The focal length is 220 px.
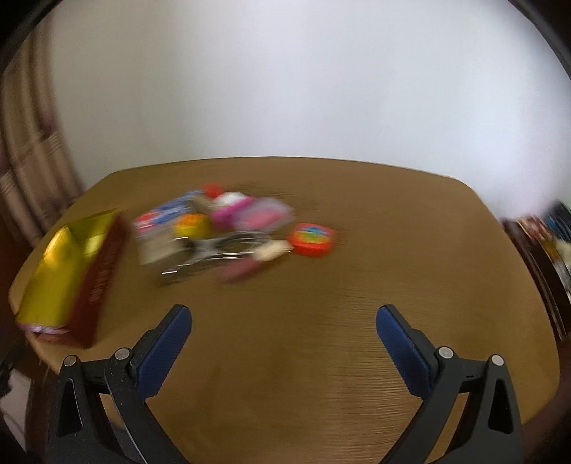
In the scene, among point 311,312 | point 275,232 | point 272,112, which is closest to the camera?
point 311,312

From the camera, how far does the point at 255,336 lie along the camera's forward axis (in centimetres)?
21.5

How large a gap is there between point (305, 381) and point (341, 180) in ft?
1.123

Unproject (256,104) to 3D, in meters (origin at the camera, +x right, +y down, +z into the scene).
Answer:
(-0.056, -0.303, 0.412)

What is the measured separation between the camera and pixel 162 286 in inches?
10.07

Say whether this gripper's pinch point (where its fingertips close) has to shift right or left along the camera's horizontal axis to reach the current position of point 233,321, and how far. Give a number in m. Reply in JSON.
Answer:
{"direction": "left", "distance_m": 0.054}

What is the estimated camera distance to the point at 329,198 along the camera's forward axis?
1.178 feet

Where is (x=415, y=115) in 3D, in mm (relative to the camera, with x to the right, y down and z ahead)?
(298, -284, 360)

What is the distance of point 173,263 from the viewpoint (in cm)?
27.1

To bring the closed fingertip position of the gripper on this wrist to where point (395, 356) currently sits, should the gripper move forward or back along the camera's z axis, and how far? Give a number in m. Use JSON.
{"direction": "back", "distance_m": 0.051}

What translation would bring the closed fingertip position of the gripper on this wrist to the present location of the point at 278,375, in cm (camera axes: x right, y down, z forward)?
(-0.4, 9.2, 5.5)

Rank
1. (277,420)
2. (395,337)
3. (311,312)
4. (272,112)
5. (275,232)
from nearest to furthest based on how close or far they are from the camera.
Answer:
(395,337), (277,420), (311,312), (275,232), (272,112)

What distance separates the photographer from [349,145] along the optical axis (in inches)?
17.63

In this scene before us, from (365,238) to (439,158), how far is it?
365 mm

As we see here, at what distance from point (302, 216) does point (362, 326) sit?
0.604ft

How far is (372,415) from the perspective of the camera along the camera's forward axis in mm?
142

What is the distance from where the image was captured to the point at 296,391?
0.171 m

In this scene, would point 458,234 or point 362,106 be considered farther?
point 362,106

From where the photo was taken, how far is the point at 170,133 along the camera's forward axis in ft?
1.544

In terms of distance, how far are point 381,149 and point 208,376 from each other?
53.0 centimetres

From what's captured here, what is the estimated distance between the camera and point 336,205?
1.131 feet

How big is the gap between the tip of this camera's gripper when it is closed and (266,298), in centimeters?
12.0

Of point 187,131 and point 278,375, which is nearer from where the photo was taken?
point 278,375

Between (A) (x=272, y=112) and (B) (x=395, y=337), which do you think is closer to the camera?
(B) (x=395, y=337)

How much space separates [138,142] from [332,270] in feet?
2.030

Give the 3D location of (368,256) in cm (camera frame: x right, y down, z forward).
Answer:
(11.3, 1.9, 27.1)

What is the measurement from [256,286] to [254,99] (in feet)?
1.290
